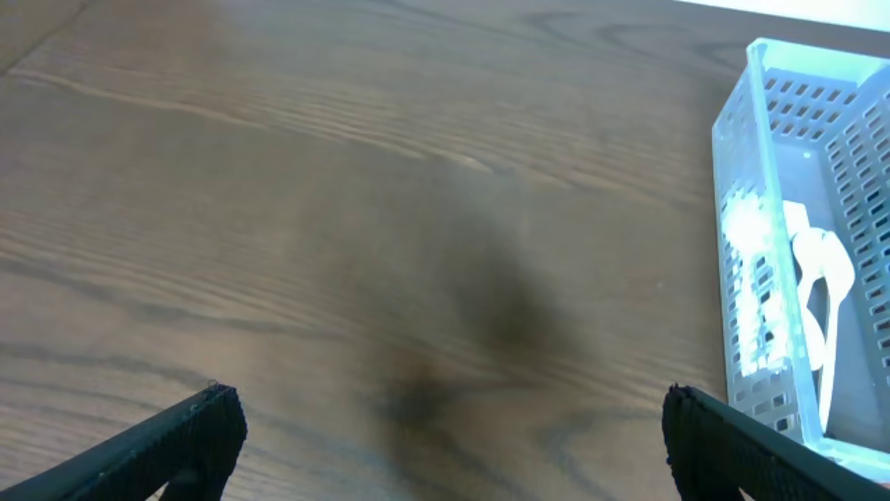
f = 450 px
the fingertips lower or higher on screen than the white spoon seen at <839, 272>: lower
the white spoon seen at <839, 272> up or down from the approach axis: down
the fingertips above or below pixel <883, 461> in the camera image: above
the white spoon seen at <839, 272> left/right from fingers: 303 mm right
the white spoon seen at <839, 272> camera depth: 345 mm
